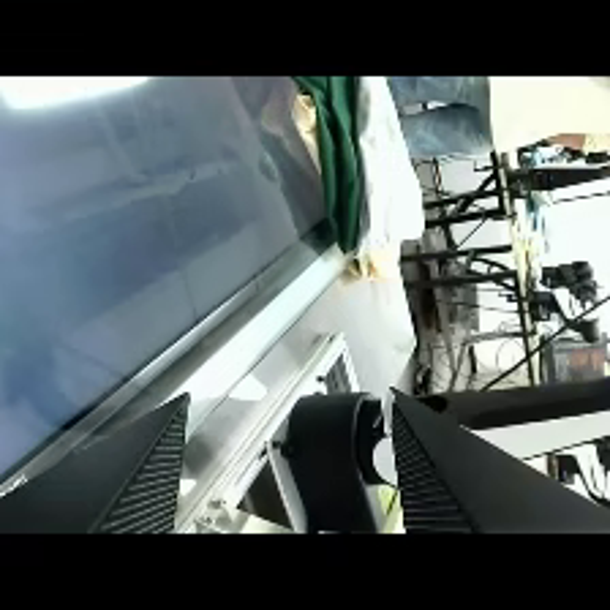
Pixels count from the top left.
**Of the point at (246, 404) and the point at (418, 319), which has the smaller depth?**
point at (246, 404)

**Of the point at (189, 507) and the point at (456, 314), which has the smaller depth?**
point at (189, 507)

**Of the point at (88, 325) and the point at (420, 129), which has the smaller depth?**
point at (88, 325)

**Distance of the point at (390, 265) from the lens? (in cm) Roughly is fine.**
96

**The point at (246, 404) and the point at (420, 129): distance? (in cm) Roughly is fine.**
191

